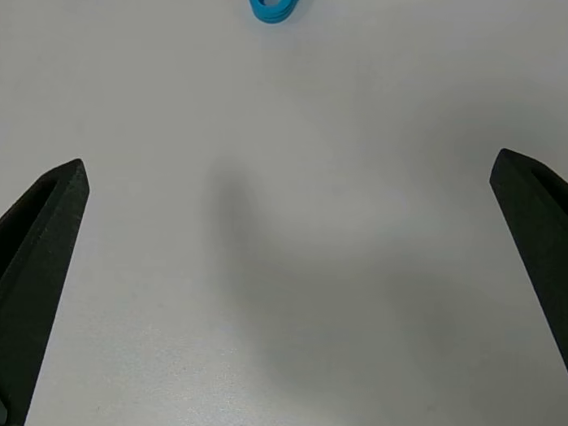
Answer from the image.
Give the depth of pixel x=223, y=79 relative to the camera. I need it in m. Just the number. 0.212
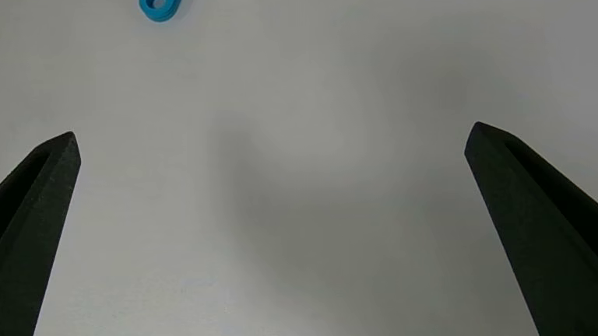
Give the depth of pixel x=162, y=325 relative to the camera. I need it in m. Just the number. 0.216
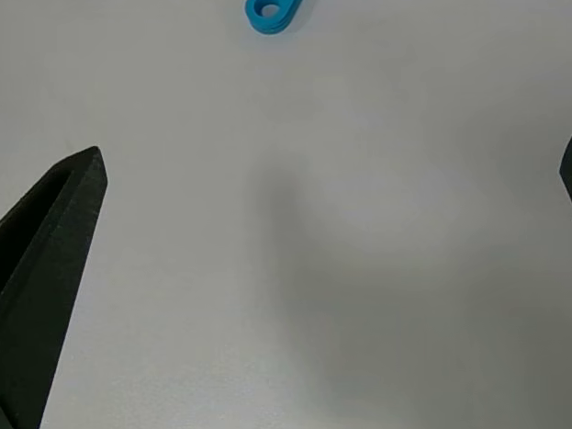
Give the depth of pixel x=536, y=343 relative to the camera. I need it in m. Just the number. 0.192
